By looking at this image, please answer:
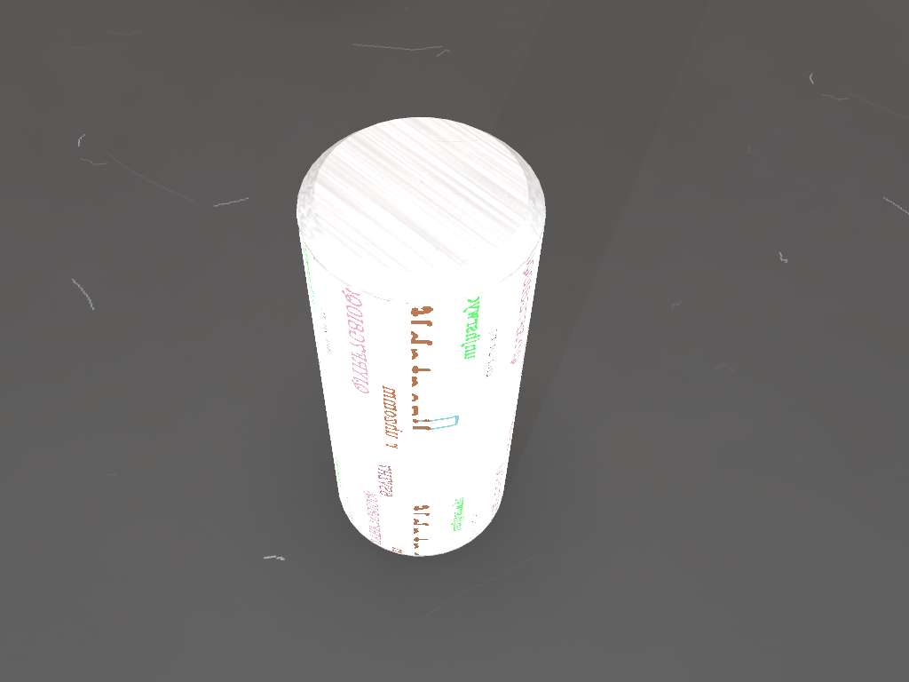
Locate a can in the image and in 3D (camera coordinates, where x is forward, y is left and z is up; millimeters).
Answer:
[421,321], at (195, 7, 4)

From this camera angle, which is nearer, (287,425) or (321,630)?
(321,630)

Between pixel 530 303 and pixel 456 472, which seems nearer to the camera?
pixel 530 303

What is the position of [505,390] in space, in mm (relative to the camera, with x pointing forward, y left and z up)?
(235, -12, -12)

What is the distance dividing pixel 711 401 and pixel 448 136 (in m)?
0.165

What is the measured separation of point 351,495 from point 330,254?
0.349 feet

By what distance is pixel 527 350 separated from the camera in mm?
343

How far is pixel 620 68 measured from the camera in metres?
0.435

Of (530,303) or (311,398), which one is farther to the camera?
(311,398)

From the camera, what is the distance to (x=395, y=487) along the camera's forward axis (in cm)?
25.6

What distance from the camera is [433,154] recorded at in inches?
8.18

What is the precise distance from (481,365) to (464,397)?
11mm

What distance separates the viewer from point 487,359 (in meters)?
0.214

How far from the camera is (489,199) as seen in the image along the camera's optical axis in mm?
200

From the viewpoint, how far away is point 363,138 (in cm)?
21.0

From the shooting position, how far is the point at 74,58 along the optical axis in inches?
16.86

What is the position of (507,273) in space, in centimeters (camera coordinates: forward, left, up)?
(19.4, -1.1, 1.4)
